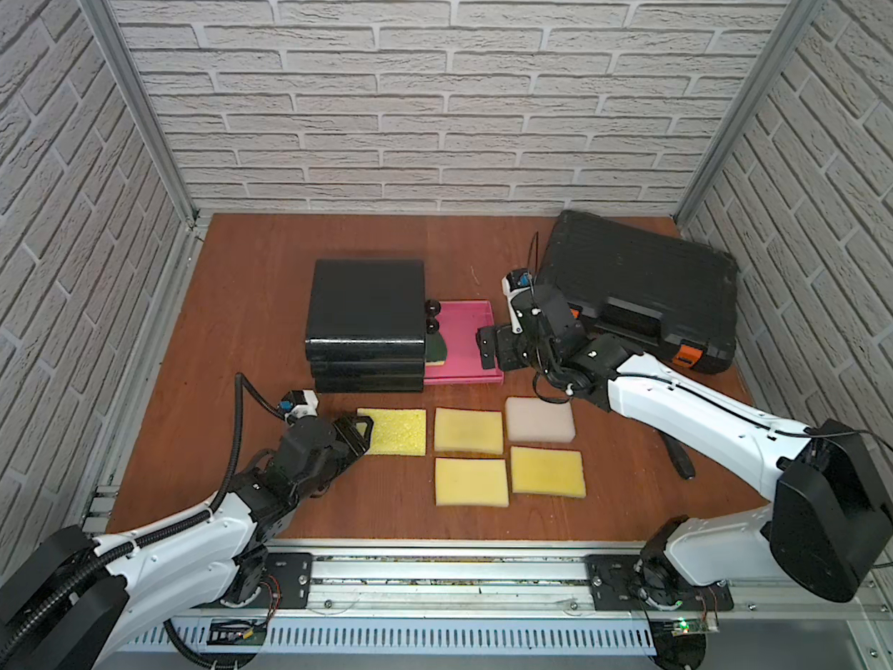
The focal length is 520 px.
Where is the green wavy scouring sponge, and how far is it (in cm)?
(436, 354), 96.6 cm
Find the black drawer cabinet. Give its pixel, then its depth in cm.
(366, 319), 83.5 cm
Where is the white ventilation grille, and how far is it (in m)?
(245, 638), 0.721 m
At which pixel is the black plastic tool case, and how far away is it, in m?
(675, 298), 1.001 m
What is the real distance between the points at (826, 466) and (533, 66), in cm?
77.9
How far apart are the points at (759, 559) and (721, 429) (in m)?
0.153
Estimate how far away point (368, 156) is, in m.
1.167
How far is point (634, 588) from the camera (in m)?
0.750
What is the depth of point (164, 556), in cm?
50.6
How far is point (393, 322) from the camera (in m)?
0.828
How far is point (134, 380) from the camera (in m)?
1.014
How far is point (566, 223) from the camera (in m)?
1.129
